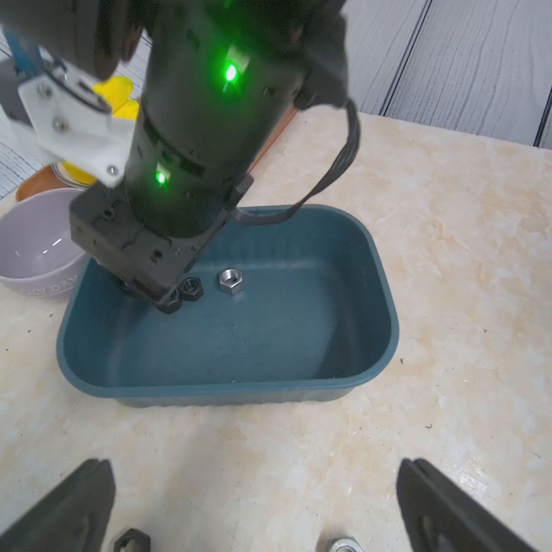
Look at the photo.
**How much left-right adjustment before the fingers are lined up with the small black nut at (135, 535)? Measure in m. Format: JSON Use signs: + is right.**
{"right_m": -0.070}

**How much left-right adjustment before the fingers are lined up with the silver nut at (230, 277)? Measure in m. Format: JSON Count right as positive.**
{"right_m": -0.014}

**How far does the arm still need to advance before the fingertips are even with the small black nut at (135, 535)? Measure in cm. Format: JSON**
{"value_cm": 4.7}

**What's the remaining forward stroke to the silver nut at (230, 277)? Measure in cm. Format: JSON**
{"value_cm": 21.7}

